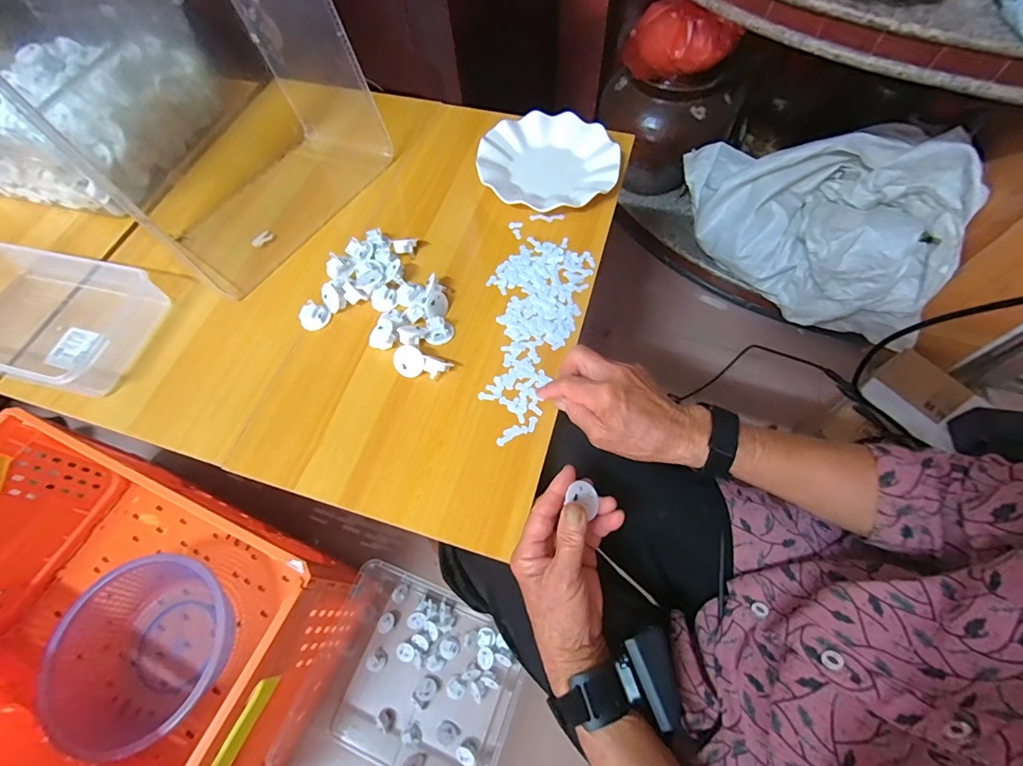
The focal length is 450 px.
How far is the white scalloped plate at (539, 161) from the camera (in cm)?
61.2
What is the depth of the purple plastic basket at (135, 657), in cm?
76.5
